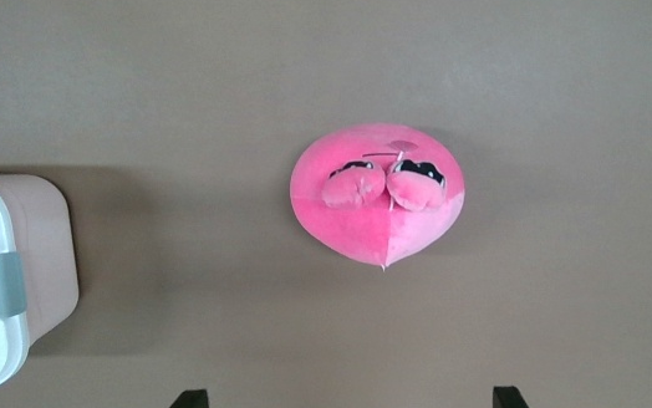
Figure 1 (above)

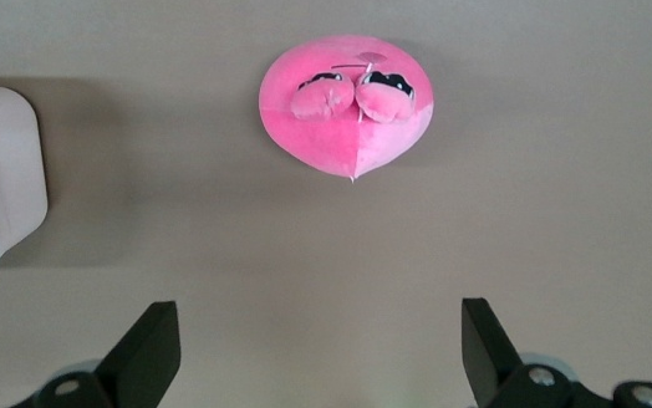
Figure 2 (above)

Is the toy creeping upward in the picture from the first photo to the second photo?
Yes

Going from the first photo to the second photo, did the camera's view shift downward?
Yes

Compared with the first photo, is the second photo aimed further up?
No

